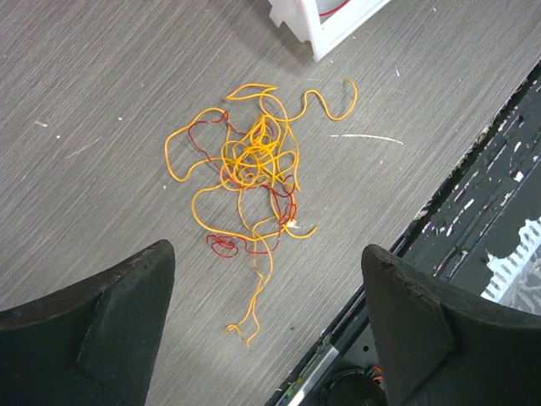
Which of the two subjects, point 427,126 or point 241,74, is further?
point 427,126

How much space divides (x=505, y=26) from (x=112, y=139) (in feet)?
1.402

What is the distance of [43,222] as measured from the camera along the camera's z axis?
0.327 m

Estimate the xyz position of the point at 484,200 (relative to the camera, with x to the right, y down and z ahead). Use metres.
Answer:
(0.236, -0.002, 0.399)

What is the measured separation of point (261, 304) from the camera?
36.5 cm

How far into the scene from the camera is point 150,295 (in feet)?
0.391

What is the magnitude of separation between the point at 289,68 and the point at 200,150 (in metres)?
0.118

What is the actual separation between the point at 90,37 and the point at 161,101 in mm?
81

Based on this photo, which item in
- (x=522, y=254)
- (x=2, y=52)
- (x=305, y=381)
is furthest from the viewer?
(x=522, y=254)

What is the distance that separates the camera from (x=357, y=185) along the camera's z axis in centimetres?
37.5

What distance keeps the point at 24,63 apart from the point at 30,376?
345 millimetres

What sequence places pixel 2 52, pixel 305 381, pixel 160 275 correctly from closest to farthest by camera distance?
pixel 160 275
pixel 2 52
pixel 305 381

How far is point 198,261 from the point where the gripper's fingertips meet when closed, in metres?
0.217

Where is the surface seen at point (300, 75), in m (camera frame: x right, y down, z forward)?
(0.029, -0.125, 0.359)

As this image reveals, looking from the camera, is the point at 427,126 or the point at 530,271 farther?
the point at 530,271

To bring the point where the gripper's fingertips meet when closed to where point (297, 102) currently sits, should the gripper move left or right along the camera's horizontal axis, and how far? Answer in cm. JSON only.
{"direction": "right", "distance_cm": 2.8}

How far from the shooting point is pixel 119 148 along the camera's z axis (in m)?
0.335

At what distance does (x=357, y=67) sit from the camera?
0.368m

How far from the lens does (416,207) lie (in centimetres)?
38.7

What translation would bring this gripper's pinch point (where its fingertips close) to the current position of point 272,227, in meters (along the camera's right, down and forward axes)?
(0.003, 0.006, 0.213)

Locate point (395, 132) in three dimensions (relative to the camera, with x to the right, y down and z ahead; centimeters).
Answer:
(12.9, -7.3, 37.9)

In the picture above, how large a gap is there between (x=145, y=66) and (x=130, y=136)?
66 mm

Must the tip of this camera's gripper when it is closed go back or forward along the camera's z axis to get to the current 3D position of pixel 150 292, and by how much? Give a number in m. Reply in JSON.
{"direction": "back", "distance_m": 0.029}

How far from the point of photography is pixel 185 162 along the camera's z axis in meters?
0.345

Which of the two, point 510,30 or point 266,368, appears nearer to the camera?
point 266,368

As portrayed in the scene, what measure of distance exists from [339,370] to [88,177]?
31.0 centimetres

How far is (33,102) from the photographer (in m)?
0.321
